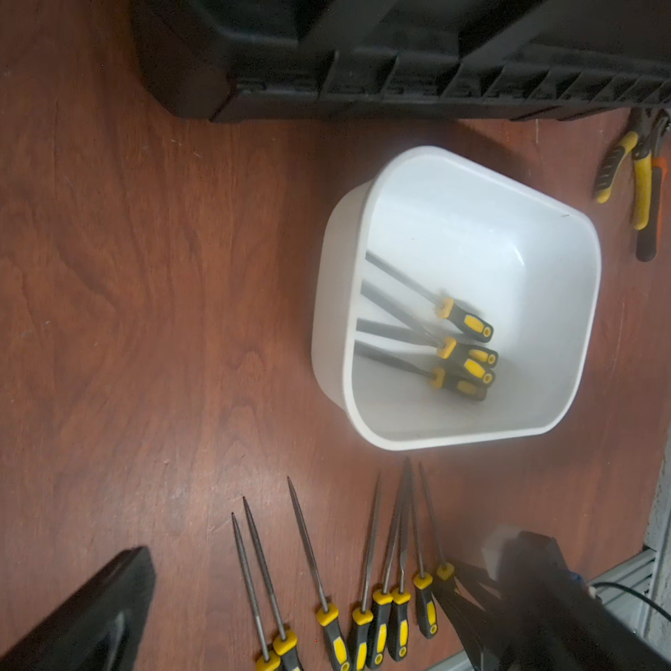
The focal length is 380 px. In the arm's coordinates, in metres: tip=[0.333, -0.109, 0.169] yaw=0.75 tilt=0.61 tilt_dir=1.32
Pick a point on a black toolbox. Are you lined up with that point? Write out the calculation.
Black toolbox: at (264, 59)
Where the gripper would land if lowered straight down: (198, 396)
Error right in the image ≈ 0.004 m
Error up in the image ≈ 0.127 m
Image right, in the arm's axes = (cos(yaw), sin(yaw)) = (cos(0.75), sin(0.75)) = (0.732, 0.682)
Image up, in the arm's axes = (-sin(yaw), cos(yaw)) = (-0.682, 0.732)
Move = error right · image right + error up · image up = 0.004 · (0.732, 0.682) + 0.127 · (-0.682, 0.732) = (-0.084, 0.096) m
New position = tip + move = (0.333, -0.109) + (-0.084, 0.096) = (0.249, -0.013) m
Distance to move = √((-0.084)² + 0.096²) = 0.128 m
Lined up (within 0.02 m)? 0.128 ≥ 0.02, so no
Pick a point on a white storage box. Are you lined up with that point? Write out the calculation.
White storage box: at (480, 239)
Where the gripper would land if lowered straight down: (198, 396)
Error right in the image ≈ 0.239 m
Error up in the image ≈ 0.098 m
Image right, in the arm's axes = (cos(yaw), sin(yaw)) = (cos(0.75), sin(0.75)) = (0.732, 0.682)
Image up, in the arm's axes = (-sin(yaw), cos(yaw)) = (-0.682, 0.732)
Move = error right · image right + error up · image up = 0.239 · (0.732, 0.682) + 0.098 · (-0.682, 0.732) = (0.108, 0.235) m
New position = tip + move = (0.333, -0.109) + (0.108, 0.235) = (0.441, 0.126) m
Distance to move = √(0.108² + 0.235²) = 0.259 m
Lined up (within 0.02 m)? 0.259 ≥ 0.02, so no
